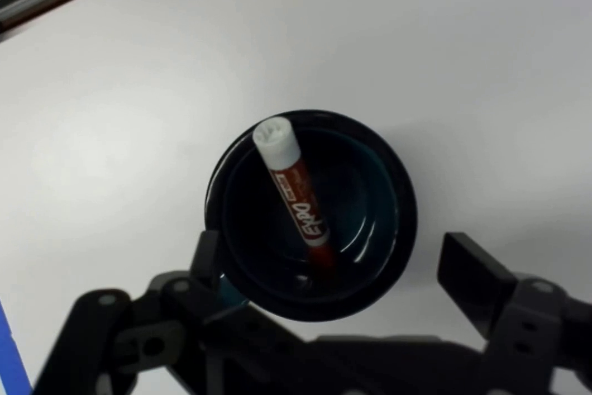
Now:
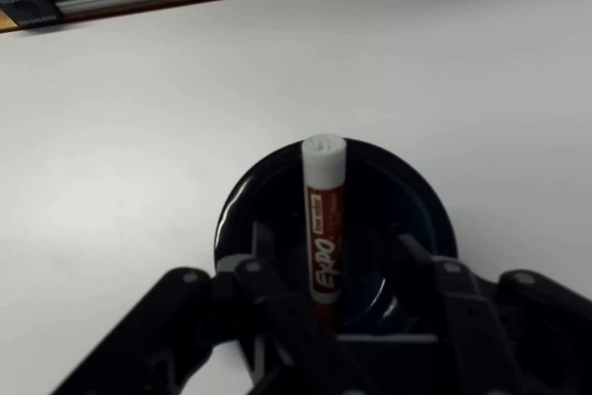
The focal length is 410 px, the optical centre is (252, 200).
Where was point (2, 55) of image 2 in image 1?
out of view
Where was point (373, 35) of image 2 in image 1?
out of view
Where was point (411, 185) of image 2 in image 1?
[368, 146]
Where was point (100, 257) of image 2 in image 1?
[120, 246]
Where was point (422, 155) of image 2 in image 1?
[384, 80]
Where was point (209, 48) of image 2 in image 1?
[154, 20]
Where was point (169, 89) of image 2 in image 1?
[129, 74]
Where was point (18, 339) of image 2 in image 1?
hidden
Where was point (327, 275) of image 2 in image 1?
[312, 226]
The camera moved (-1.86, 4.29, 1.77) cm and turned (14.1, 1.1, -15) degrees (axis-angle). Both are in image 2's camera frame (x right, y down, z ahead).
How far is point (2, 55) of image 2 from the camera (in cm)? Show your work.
In image 1: out of view, so can't triangulate
Estimated depth ≈ 32.1 cm
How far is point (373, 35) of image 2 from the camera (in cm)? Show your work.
In image 1: out of view, so can't triangulate
Estimated depth ≈ 29.1 cm
